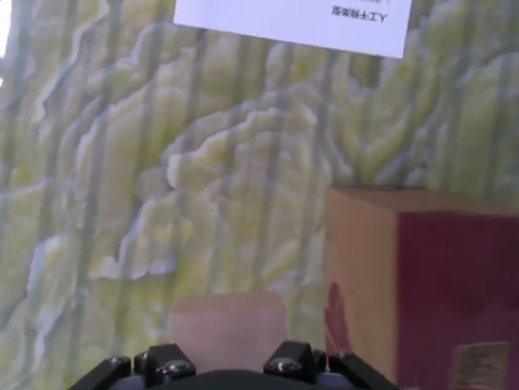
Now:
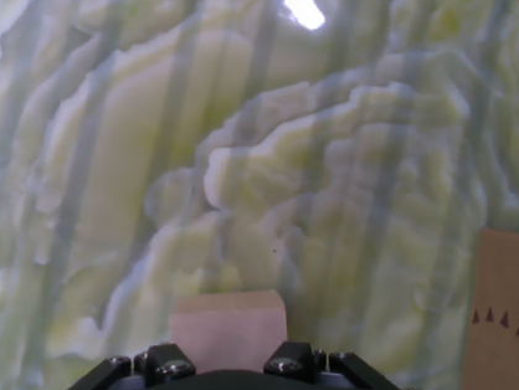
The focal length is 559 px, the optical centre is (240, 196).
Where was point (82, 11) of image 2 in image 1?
[89, 83]
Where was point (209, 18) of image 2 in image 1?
[161, 80]
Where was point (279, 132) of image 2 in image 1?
[208, 142]
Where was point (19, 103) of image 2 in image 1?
[58, 139]
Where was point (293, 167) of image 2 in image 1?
[218, 161]
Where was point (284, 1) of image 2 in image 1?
[204, 67]
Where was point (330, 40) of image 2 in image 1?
[233, 86]
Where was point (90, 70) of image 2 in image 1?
[96, 116]
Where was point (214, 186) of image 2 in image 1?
[173, 176]
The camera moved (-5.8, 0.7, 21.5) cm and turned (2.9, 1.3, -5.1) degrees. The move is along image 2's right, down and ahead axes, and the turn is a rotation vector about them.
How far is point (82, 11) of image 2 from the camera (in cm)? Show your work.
Same point in image 1: (89, 83)
Lens distortion: small
With the camera's turn undone = (89, 83) rotated by (-2.9, -1.3, 5.1) degrees = (86, 98)
Parallax in y = 98 − 11 = 87 px
Pixels from centre = 98 − 196 = -98 px
Depth = (focal length × move down − pixels from centre × move ahead) ÷ parallax = (559 × 0.7 − (-98) × 21.5) ÷ 87 = (391.3 − (-2107)) ÷ 87 = 2498.3 ÷ 87 = 28.7 cm
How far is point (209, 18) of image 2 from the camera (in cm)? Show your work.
Same point in image 1: (161, 80)
Lens distortion: small
With the camera's turn undone = (161, 80) rotated by (-2.9, -1.3, 5.1) degrees = (158, 102)
Parallax in y = 102 − 18 = 84 px
Pixels from centre = 102 − 196 = -94 px
Depth = (focal length × move down − pixels from centre × move ahead) ÷ parallax = (559 × 0.7 − (-94) × 21.5) ÷ 84 = (391.3 − (-2021)) ÷ 84 = 2412.3 ÷ 84 = 28.7 cm
